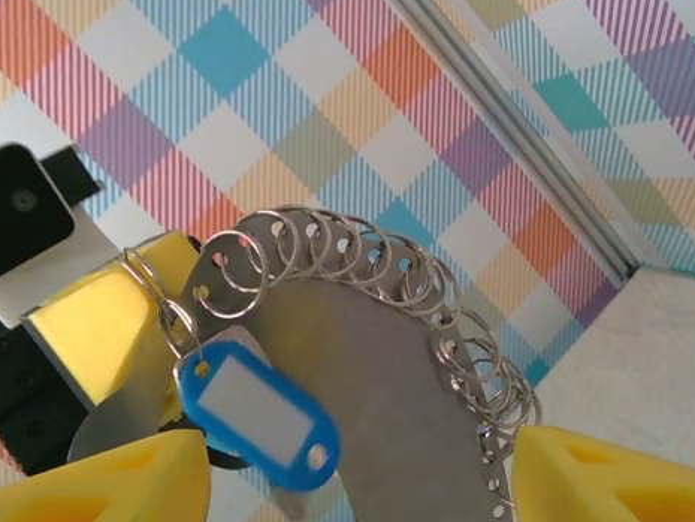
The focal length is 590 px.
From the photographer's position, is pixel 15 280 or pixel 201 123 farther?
pixel 201 123

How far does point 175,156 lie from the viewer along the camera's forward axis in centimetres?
76.1

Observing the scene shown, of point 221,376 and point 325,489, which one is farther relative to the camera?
point 325,489

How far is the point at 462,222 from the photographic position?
87.8 centimetres

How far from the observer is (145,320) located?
0.153m

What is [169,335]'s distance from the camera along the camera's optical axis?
15.5cm

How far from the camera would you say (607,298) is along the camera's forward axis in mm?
967

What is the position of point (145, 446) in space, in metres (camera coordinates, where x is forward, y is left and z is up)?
(0.085, 0.029, -0.027)

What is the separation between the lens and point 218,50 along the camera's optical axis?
758 millimetres

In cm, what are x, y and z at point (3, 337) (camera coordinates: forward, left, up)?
(20.6, 12.0, -2.7)

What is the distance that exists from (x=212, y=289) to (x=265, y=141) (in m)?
0.654

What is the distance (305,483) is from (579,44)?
0.635 meters

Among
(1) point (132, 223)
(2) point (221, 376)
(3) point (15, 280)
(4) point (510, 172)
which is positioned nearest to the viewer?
(2) point (221, 376)

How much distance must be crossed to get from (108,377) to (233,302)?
0.126 feet

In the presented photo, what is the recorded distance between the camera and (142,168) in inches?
29.61

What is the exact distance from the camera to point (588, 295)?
0.956 meters

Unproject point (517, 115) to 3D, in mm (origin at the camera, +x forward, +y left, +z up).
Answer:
(850, -249, 213)

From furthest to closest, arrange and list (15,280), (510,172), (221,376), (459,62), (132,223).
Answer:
(510,172) > (459,62) > (132,223) > (15,280) > (221,376)

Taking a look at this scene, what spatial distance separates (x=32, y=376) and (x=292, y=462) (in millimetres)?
106

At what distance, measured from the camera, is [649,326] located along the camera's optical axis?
2.607ft

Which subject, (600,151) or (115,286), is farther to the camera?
(600,151)

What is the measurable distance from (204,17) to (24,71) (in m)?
0.229

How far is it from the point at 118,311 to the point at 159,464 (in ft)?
0.278
